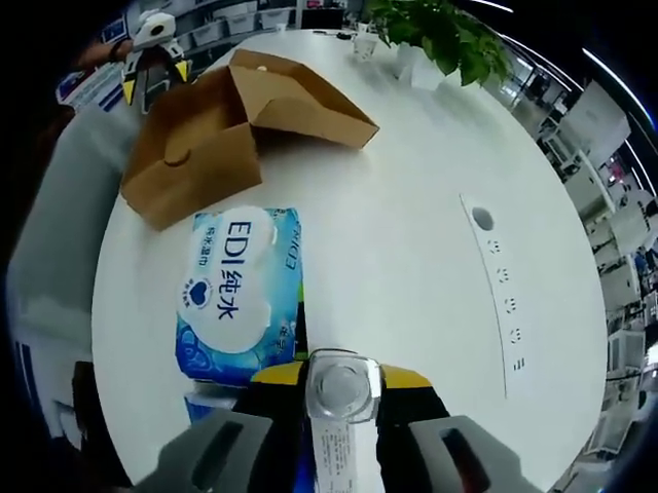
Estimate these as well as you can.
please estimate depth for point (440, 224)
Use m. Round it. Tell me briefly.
Roughly 0.25 meters from the viewpoint.
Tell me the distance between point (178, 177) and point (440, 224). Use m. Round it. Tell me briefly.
My estimate is 0.30 meters.
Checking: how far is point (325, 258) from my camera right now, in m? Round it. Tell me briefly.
About 0.22 meters from the camera.
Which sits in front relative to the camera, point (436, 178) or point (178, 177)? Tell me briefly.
Point (178, 177) is closer.
